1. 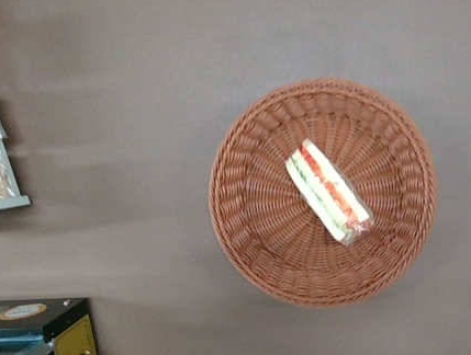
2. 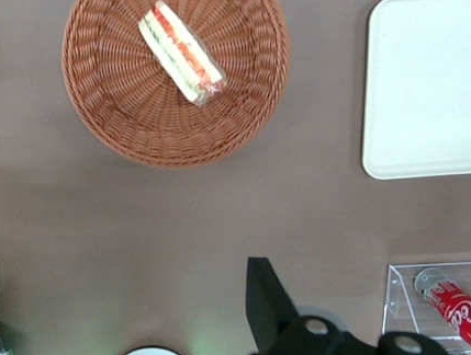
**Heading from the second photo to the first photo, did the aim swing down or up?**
Up.

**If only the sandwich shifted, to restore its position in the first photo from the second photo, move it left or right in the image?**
Right.

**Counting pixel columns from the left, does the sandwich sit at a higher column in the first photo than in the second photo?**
Yes.

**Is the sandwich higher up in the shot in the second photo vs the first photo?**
Yes.

